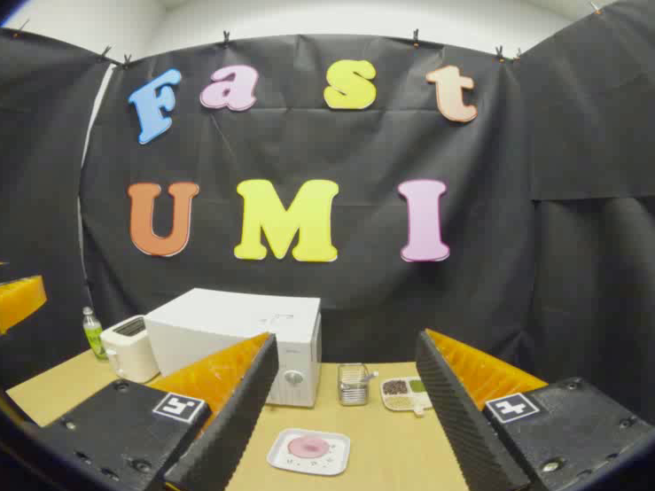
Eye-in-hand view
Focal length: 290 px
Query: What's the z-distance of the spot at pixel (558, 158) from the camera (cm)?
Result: approximately 67.7 cm
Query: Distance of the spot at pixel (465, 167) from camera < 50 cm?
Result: no
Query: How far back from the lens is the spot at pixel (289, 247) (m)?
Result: approximately 0.931 m
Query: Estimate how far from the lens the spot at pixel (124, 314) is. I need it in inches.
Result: approximately 34.2 in
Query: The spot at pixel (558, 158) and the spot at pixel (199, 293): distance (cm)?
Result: approximately 127.3 cm
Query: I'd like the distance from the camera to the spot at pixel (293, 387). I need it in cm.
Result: approximately 57.6 cm
